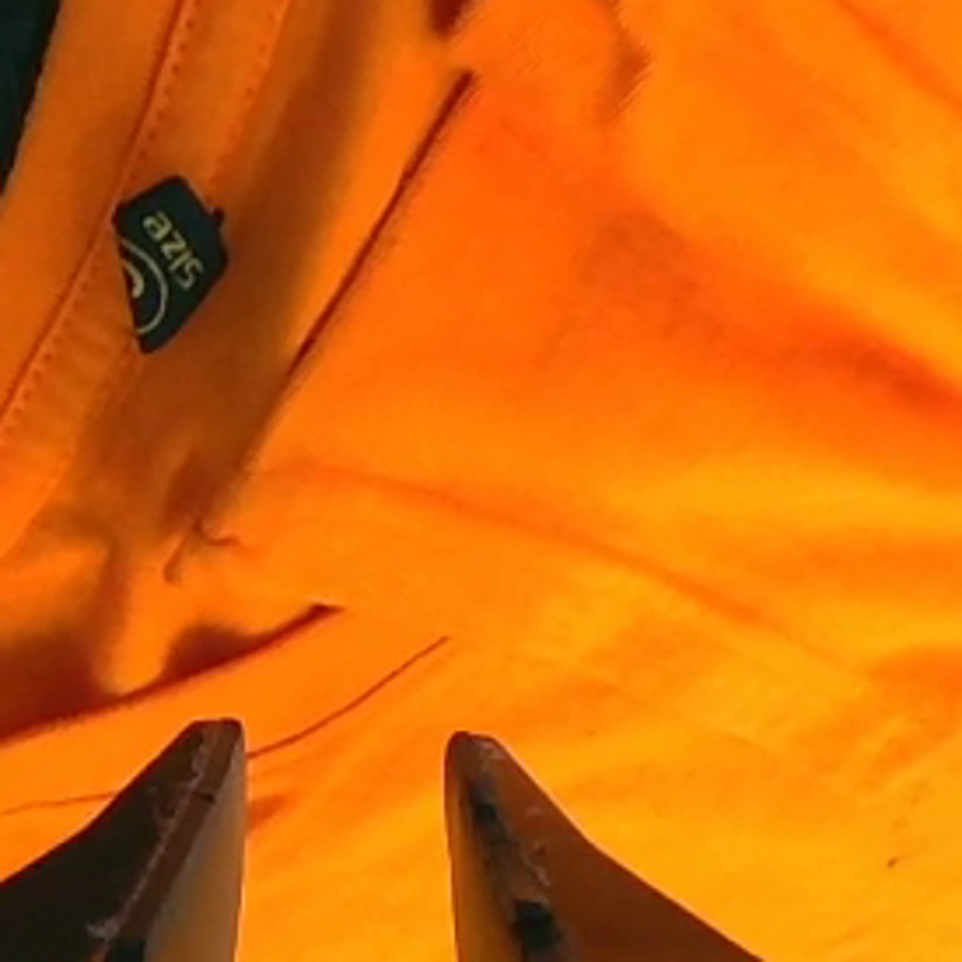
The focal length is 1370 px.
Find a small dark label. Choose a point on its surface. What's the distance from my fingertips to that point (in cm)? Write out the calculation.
Where the fingertips would meet: pixel (344, 753), depth ≈ 14.9 cm
Small dark label: pixel (166, 232), depth ≈ 15.0 cm
Ahead = object depth − fingertip depth = 15.0 − 14.9 = 0.1 cm
Right of the fingertips ≈ -2.0 cm
Down from the fingertips ≈ -5.7 cm
Straight-line distance = √(ahead² + right² + down²) = √(0.1² + (-2.0)² + (-5.7)²) = 6.0 cm
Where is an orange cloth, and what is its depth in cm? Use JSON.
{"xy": [827, 355], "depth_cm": 19.1}
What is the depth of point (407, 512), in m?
0.18
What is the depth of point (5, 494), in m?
0.16
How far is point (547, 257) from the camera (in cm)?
16.7
